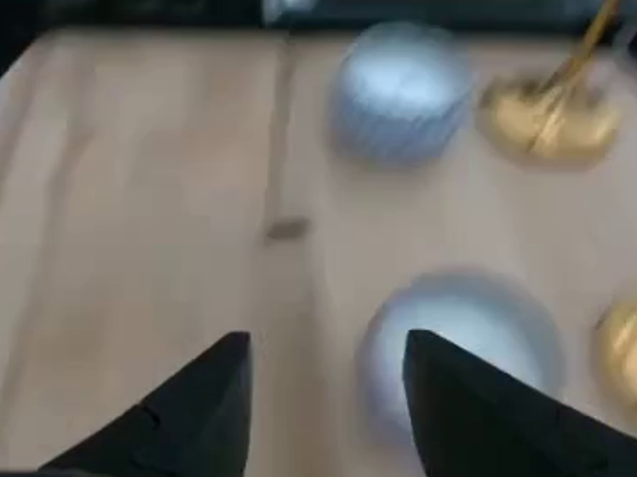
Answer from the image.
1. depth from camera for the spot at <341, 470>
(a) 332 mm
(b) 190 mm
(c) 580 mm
(a)
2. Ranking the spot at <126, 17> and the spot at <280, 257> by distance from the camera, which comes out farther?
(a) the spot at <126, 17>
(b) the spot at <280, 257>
(a)
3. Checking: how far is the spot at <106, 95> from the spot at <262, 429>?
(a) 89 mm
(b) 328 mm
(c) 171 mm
(b)
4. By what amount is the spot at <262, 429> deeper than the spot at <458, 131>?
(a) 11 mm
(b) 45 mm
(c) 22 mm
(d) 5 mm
(b)
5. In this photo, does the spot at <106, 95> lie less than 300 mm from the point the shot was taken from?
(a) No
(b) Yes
(a)
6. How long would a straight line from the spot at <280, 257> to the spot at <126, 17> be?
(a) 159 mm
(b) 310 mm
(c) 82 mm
(b)
